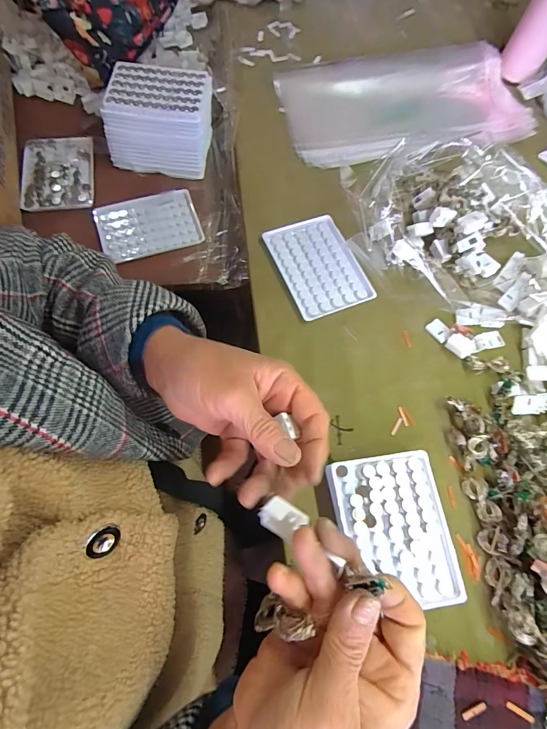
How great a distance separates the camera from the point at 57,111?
62.1 cm

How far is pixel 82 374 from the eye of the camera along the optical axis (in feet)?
0.858

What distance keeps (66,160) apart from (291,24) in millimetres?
421

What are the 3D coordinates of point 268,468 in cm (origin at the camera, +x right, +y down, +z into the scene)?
(-0.3, 7.1, 25.7)

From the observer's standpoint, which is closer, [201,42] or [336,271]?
[336,271]

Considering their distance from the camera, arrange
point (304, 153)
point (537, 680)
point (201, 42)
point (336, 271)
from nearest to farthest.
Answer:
point (537, 680), point (336, 271), point (304, 153), point (201, 42)

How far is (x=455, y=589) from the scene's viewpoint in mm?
323

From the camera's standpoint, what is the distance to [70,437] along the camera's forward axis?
0.753ft

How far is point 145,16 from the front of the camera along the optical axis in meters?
0.572

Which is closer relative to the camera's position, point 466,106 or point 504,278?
point 504,278

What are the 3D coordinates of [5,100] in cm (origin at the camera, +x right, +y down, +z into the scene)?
(-38.5, -37.8, 56.8)

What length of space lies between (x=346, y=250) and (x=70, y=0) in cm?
49.3

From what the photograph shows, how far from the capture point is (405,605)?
19.4cm

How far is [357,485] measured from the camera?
347mm

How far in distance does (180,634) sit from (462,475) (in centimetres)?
30.8

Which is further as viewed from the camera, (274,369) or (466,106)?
(466,106)

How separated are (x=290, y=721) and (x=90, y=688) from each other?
119 millimetres

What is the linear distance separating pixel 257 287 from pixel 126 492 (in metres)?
0.270

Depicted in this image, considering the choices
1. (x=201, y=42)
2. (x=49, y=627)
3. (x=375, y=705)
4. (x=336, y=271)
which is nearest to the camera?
(x=375, y=705)

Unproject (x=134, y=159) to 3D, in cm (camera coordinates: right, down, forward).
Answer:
(-19.4, -28.4, 54.5)

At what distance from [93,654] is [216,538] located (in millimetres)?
210

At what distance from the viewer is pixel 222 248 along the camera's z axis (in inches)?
20.43

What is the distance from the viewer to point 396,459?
358mm
